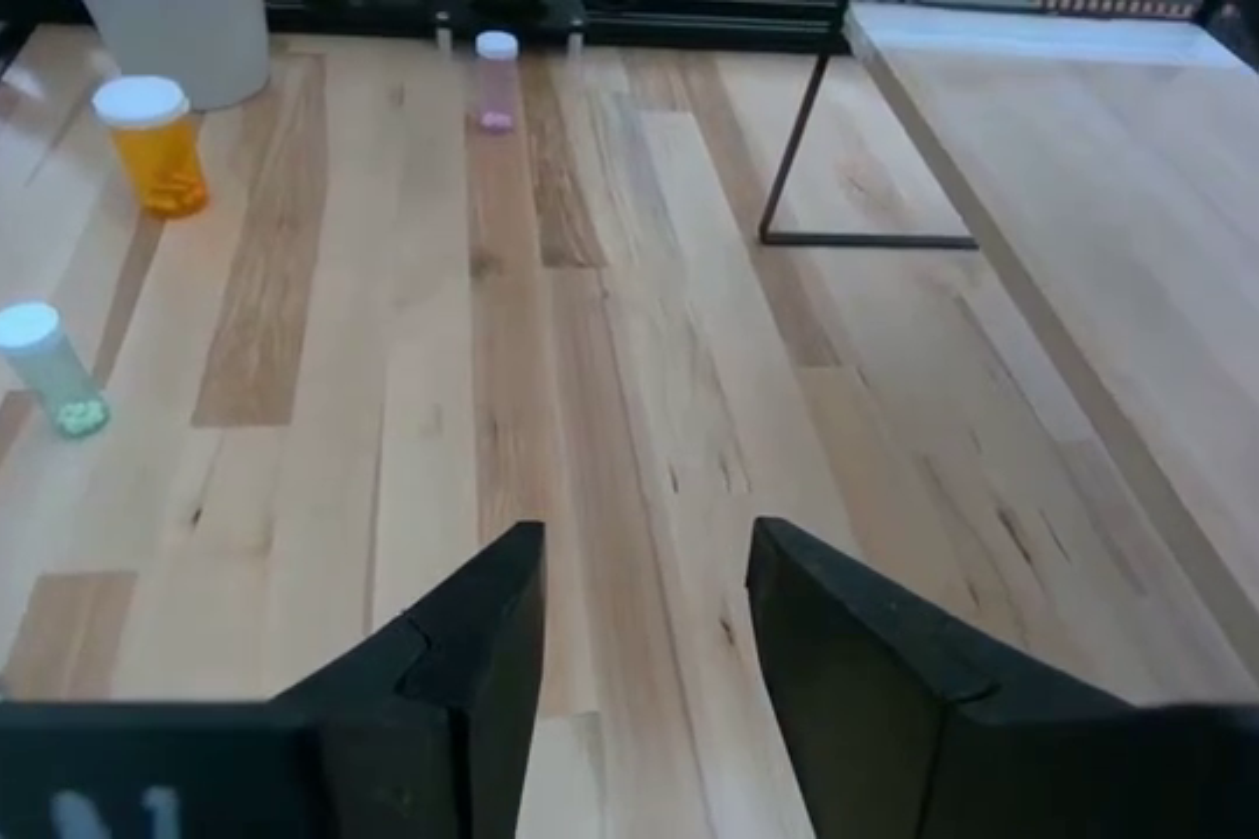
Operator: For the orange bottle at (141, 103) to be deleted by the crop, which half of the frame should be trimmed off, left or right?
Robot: left
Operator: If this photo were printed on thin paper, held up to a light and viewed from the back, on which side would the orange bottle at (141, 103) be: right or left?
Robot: right
